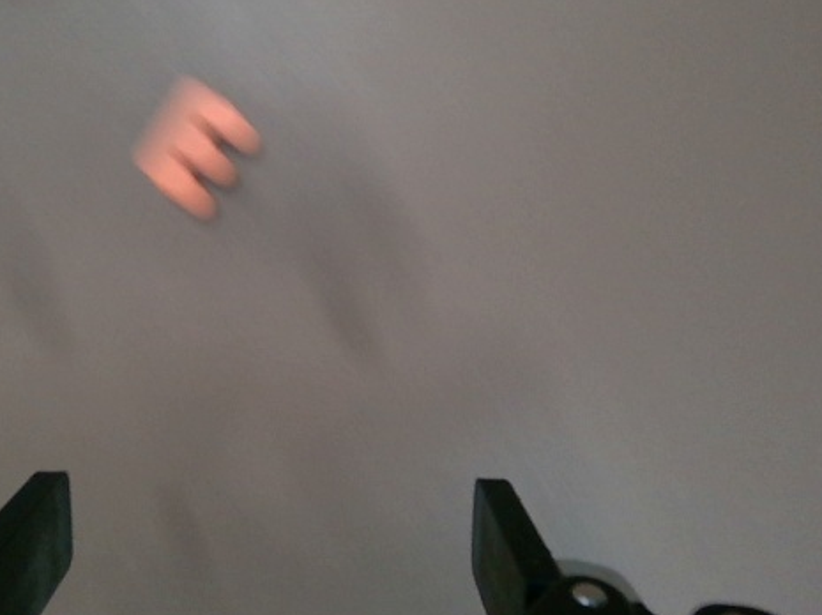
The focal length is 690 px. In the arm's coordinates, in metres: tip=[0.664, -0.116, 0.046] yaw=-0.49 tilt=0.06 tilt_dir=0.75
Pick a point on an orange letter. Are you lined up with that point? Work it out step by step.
Orange letter: pixel (195, 149)
Spot straight below the gripper: (281, 442)
Gap right in the picture ≈ -0.024 m
Gap up in the picture ≈ 0.092 m
Picture right, in the arm's axes = (cos(yaw), sin(yaw)) = (cos(-0.49), sin(-0.49)) = (0.882, -0.471)
Picture up, in the arm's axes = (-sin(yaw), cos(yaw)) = (0.471, 0.882)
Move = gap right · picture right + gap up · picture up = -0.024 · (0.882, -0.471) + 0.092 · (0.471, 0.882) = (0.022, 0.092) m
Target = tip + move = (0.664, -0.116) + (0.022, 0.092) = (0.686, -0.024) m
Distance to move = √(0.022² + 0.092²) = 0.095 m
Lined up (within 0.02 m)? 0.095 ≥ 0.02, so no
